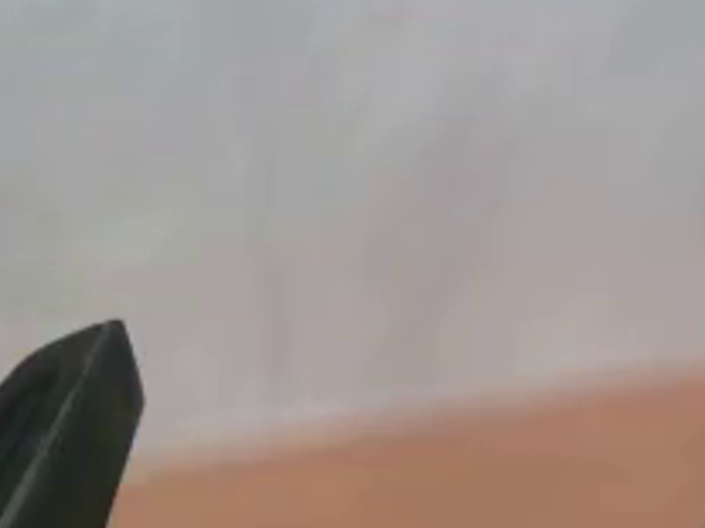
- Where along the depth axis is pixel column 260, row 338, counting from the camera?
(a) 84.1 cm
(b) 39.1 cm
(c) 18.1 cm
- (a) 84.1 cm
- What's the distance from my viewpoint to pixel column 505, row 56?
(a) 55.1 cm
(b) 112.0 cm
(c) 38.6 cm
(d) 78.5 cm
- (d) 78.5 cm
- Using depth, how far is pixel column 260, row 338 from pixel column 577, row 216?
(a) 26.2 cm
(b) 47.1 cm
(c) 151.7 cm
(d) 84.5 cm
- (a) 26.2 cm
- At what distance from the camera does pixel column 253, row 219 appear?
(a) 27.7 cm
(b) 46.9 cm
(c) 79.6 cm
- (c) 79.6 cm
